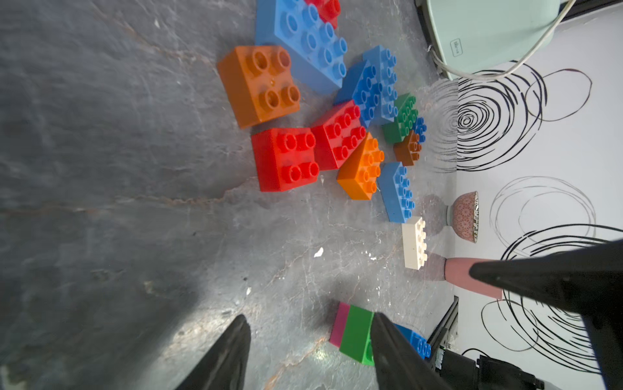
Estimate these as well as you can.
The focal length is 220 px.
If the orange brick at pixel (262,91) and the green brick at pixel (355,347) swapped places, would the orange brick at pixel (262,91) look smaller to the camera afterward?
Yes
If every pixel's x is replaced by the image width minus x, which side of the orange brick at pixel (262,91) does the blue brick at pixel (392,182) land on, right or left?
Left
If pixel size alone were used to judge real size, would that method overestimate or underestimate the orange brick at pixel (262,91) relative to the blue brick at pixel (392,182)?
Overestimate
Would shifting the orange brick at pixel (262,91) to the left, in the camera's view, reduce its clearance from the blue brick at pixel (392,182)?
No
